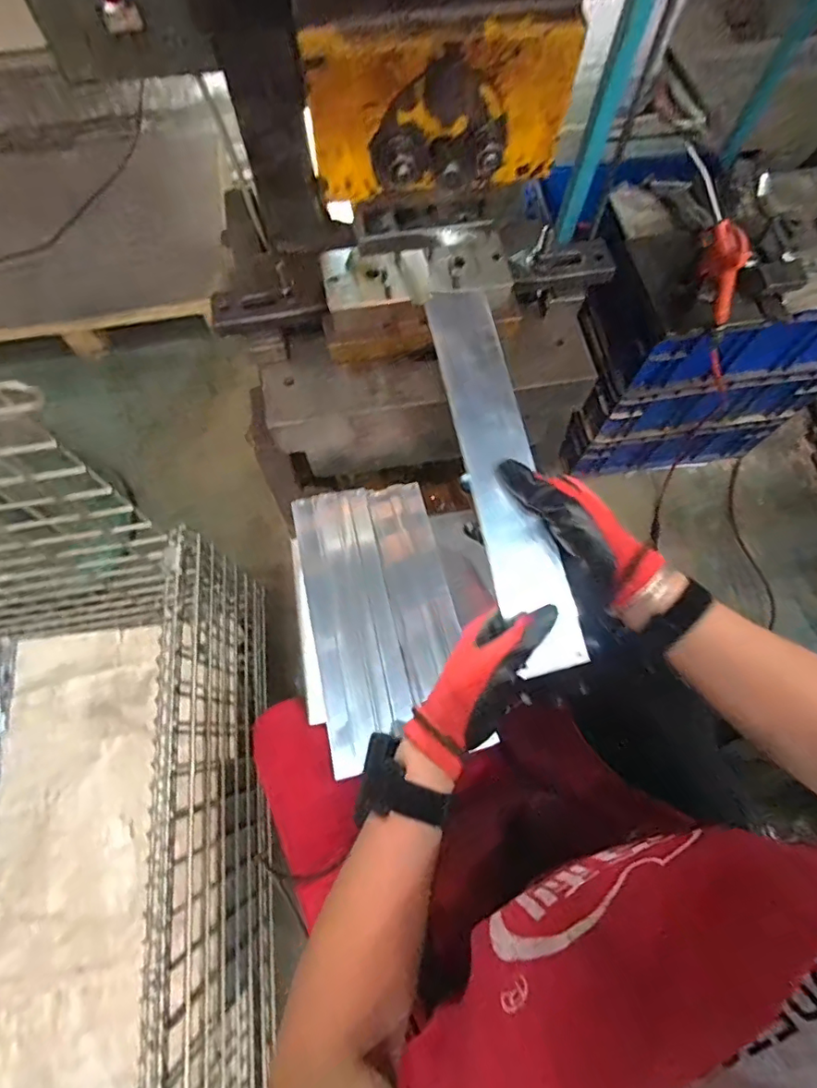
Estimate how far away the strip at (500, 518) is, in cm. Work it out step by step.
Opposite edges: (447, 293), (556, 670)
Real size ≈ 32.3 cm
Size in pixels = √((556 - 447)² + (670 - 293)²) = 392 px
Focal length ≈ 510 px
Distance from the camera = focal length · real size / size in pixels = 510 · 32.3 / 392 = 42.0 cm
